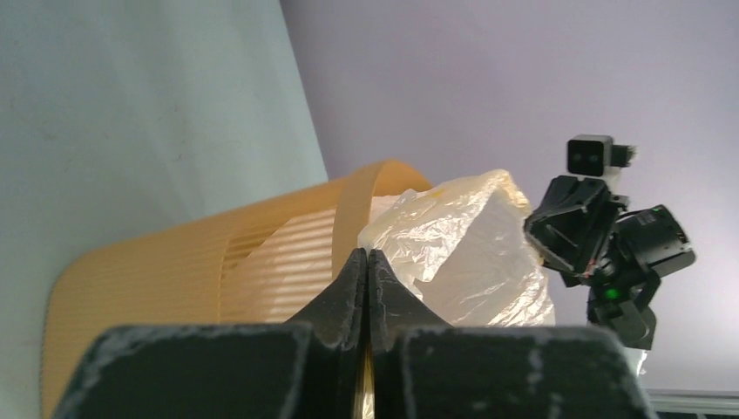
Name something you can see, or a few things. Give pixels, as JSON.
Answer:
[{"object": "bag", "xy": [462, 253]}]

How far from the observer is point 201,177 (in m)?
0.483

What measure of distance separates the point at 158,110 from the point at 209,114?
8.3cm

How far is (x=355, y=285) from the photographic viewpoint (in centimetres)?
10.2

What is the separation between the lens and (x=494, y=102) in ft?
2.402

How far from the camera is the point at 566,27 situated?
65.8cm

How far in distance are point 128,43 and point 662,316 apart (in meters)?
1.026

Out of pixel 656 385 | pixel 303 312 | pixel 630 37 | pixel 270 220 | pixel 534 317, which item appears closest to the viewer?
pixel 303 312

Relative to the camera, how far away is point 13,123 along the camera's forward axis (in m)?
0.305

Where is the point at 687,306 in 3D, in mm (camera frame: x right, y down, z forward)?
(638, 193, 749)

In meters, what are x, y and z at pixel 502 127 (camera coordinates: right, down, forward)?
(0.260, -0.167, 0.742)

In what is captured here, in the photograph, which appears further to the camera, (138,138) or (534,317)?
(138,138)

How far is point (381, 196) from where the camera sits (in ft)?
0.768

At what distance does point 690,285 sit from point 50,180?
3.325 feet

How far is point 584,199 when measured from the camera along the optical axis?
379 mm

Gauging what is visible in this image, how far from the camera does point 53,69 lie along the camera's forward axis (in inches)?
13.33

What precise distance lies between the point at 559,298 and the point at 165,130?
81.0cm

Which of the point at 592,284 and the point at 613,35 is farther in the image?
the point at 613,35
